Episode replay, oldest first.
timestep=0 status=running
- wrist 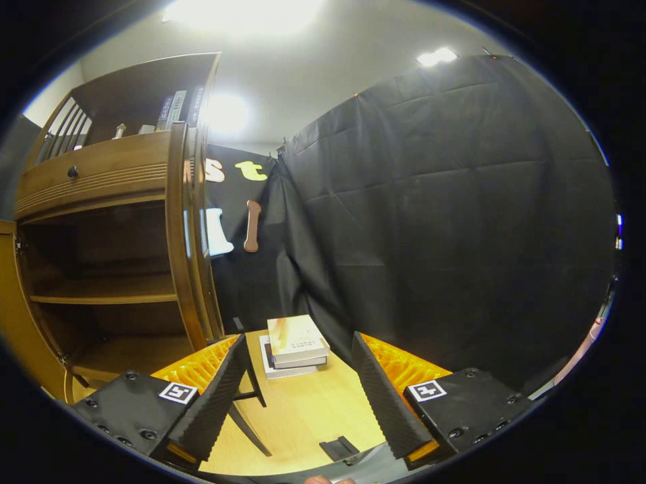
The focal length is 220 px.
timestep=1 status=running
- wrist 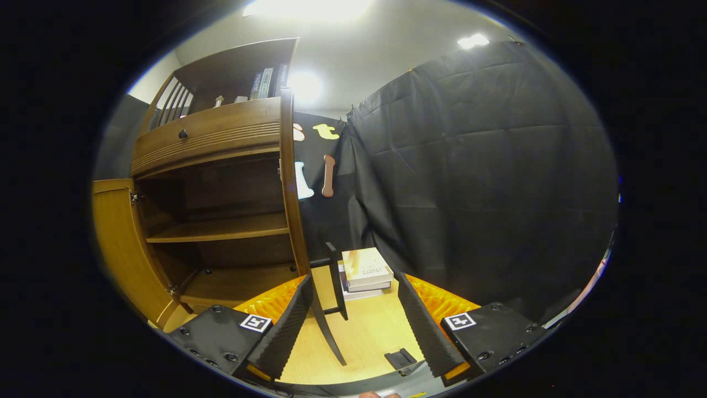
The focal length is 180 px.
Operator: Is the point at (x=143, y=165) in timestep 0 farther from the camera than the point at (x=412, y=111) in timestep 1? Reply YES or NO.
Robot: NO
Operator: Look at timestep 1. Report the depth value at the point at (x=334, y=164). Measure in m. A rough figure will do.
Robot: Roughly 1.22 m
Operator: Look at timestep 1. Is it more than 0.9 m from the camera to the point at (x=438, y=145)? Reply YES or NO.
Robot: NO
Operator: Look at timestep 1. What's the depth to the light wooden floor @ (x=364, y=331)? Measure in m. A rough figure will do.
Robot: Roughly 0.42 m
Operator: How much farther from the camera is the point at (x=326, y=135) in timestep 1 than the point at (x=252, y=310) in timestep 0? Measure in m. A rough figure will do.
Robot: 0.35 m
